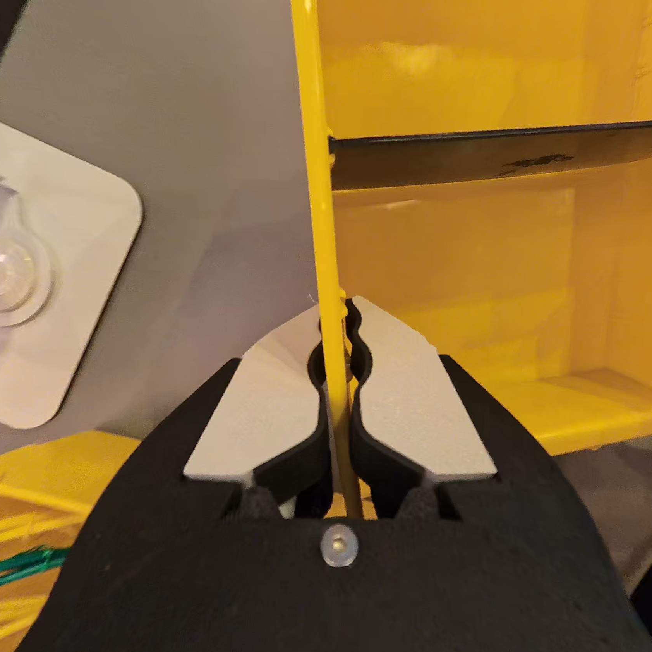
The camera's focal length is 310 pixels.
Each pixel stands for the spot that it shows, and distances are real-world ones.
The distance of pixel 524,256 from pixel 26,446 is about 34.5 centimeters.
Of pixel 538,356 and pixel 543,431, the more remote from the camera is pixel 538,356.
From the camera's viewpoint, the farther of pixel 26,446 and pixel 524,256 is pixel 26,446.
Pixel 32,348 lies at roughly 27.5 centimeters from the camera.
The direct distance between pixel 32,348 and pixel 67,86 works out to 22.1 centimeters.
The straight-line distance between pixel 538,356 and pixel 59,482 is 30.2 centimeters.
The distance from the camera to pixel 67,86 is 27.3 centimeters.
